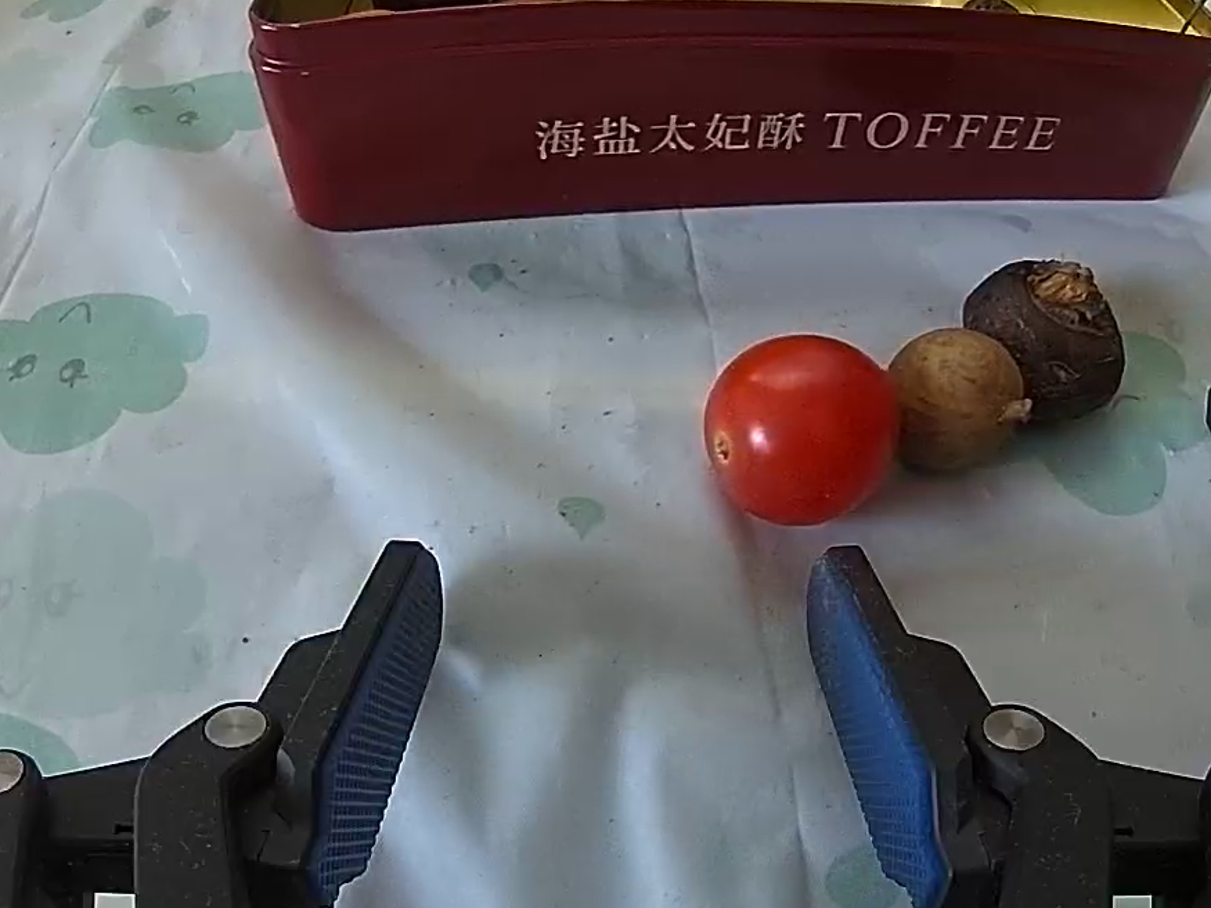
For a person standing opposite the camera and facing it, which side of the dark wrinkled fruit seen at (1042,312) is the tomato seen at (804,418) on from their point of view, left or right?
right
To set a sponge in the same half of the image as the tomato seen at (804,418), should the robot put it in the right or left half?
right
